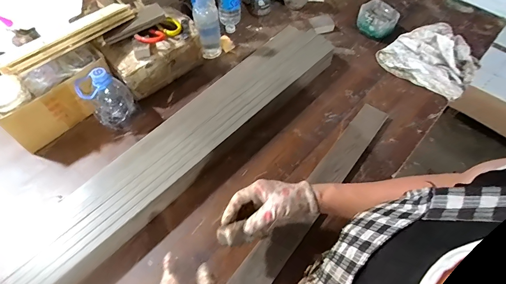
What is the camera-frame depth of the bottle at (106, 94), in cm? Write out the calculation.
Opposite edges: (87, 73), (130, 124)
True size across the line of sight ≈ 14.9 cm
Size in the image = √((130 − 87)² + (124 − 73)²) = 67 px
Focal length ≈ 310 px
Depth = focal length × true size ÷ size in the image = 310 × 14.9 ÷ 67 = 68.9 cm
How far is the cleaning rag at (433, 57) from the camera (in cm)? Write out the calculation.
Opposite edges: (378, 50), (461, 95)
True size across the line of sight ≈ 25.0 cm
Size in the image = √((461 − 378)² + (95 − 50)²) = 94 px
Depth = focal length × true size ÷ size in the image = 310 × 25.0 ÷ 94 = 82.4 cm
